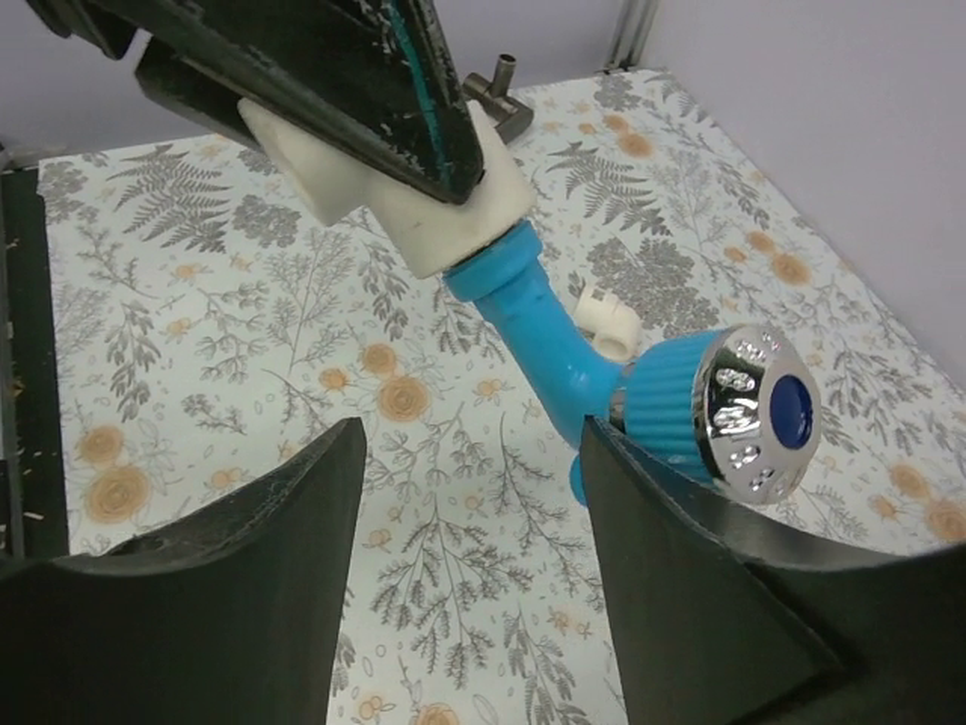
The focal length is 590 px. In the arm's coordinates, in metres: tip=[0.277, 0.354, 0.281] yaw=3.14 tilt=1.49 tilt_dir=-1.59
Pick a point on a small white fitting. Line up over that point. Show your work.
Small white fitting: at (601, 316)
Where the gripper would land: (417, 634)
Error right in the image ≈ 0.136 m
Error up in the image ≈ 0.231 m
Image right, in the arm's axes = (cos(yaw), sin(yaw)) = (cos(3.14), sin(3.14)) = (-1.000, 0.002)
Image up, in the arm's axes = (-sin(yaw), cos(yaw)) = (-0.002, -1.000)
Move = error right × image right + error up × image up = 0.136 × (-1.000, 0.002) + 0.231 × (-0.002, -1.000) = (-0.136, -0.231) m
Target = tip + move = (0.277, 0.354) + (-0.136, -0.231) = (0.141, 0.123) m
Distance to move = √((-0.136)² + (-0.231)²) = 0.268 m
Lined up before moving (within 0.02 m)? 0.268 ≥ 0.02, so no
